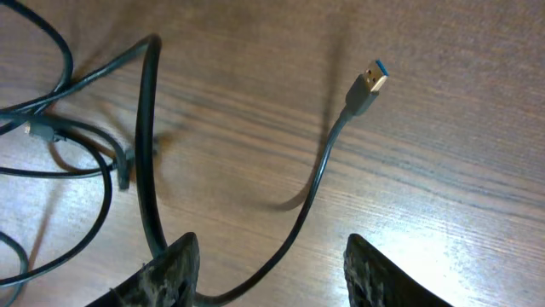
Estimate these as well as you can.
**Tell me the distance between the camera and the surface at (191, 183).
Options: 10.7 cm | 22.4 cm**
22.4 cm

**The surface at (283, 153) is how far from the camera?
Options: 10.2 cm | 20.5 cm**
20.5 cm

**Of the surface at (31, 230) and the surface at (366, 132), is the latter farther from the camera?
Options: Yes | No**
No

**distance from camera to the surface at (329, 174)?
Options: 20.4 cm | 12.7 cm**
20.4 cm

**Camera distance of the surface at (246, 242)?
Options: 38.5 cm | 23.1 cm | 8.3 cm | 13.8 cm**
23.1 cm

**Give the depth of the surface at (164, 265) relative to the camera.
Options: 13.7 cm | 7.2 cm**
7.2 cm

